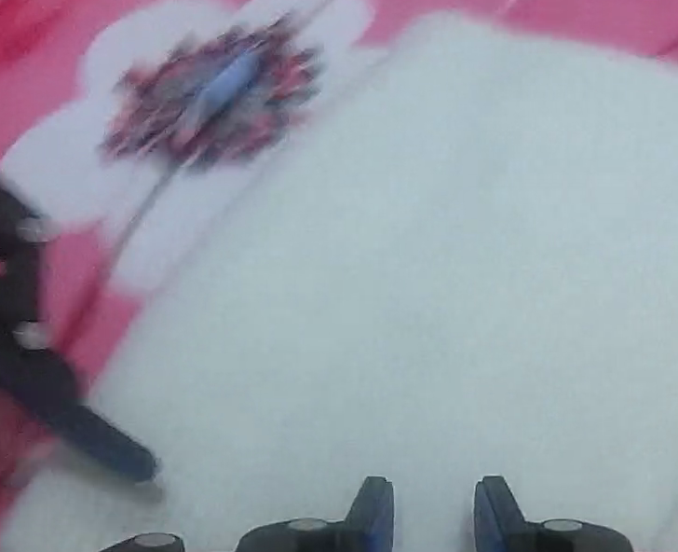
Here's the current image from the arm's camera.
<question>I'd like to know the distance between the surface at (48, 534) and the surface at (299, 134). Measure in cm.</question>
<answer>17.3</answer>
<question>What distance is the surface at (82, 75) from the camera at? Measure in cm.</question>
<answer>35.8</answer>
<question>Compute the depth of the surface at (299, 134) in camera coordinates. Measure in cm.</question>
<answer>27.3</answer>
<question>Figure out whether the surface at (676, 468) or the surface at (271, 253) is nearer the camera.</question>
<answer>surface at (676, 468)</answer>
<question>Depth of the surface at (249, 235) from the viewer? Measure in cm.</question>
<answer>23.8</answer>
